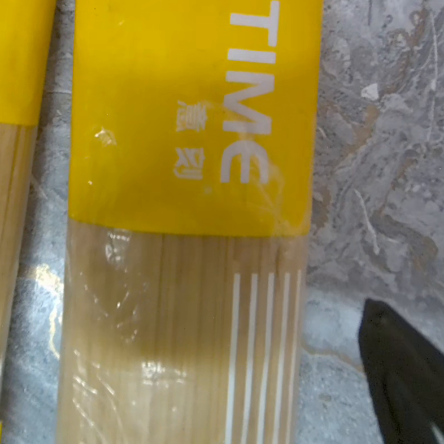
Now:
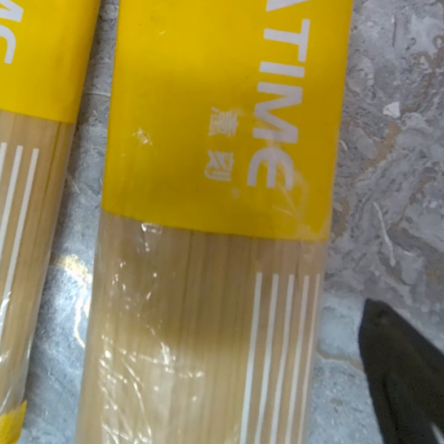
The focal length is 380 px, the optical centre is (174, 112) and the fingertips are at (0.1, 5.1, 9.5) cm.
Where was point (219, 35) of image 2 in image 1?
[182, 22]
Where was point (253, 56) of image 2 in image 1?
[220, 43]
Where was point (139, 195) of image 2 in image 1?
[105, 199]
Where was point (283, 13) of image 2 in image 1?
out of view
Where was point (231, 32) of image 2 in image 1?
[195, 18]
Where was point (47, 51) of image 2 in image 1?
out of view
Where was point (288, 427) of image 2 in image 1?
[275, 432]
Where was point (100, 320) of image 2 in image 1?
[72, 334]
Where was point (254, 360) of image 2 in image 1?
[235, 365]
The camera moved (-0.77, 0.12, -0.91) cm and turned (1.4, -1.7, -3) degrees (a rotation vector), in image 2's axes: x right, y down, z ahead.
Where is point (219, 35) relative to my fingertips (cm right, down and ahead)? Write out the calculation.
In image 1: (182, 22)
Lens distortion: small
Without the rotation = (182, 22) rotated by (-1.4, 1.7, 3) degrees = (198, 32)
Disparity in x = 198 - 219 = -21 px
Pixels from centre = 198 - 174 = 24 px
Depth = (focal length * move right - pixels from centre * move ahead) / disparity = (380 * (-0.77) - 24 * (-0.91)) / (-21) = (-292.6 - (-21.84)) / (-21) = -270.76 / (-21) = 12.9 cm
Right of the camera: about 1.5 cm
Down from the camera: about -2.4 cm
Offset = (right, down, depth) - fingertips = (1.5, -2.4, 12.9) - (0.1, 5.1, 9.5) = (1.4, -7.5, 3.4) cm
Between the fingers? no
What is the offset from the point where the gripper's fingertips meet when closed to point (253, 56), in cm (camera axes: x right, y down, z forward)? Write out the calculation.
In image 1: (220, 43)
Lens distortion: small
Without the rotation = (220, 43) rotated by (-1.4, 1.7, 3) degrees = (235, 55)
Disparity in x = 235 - 253 = -18 px
Pixels from centre = 235 - 174 = 61 px
Depth = (focal length * move right - pixels from centre * move ahead) / disparity = (380 * (-0.77) - 61 * (-0.91)) / (-18) = (-292.6 - (-55.51)) / (-18) = -237.09 / (-18) = 13.2 cm
Right of the camera: about 2.7 cm
Down from the camera: about -1.8 cm
Offset = (right, down, depth) - fingertips = (2.7, -1.8, 13.2) - (0.1, 5.1, 9.5) = (2.6, -6.9, 3.7) cm
Between the fingers? no
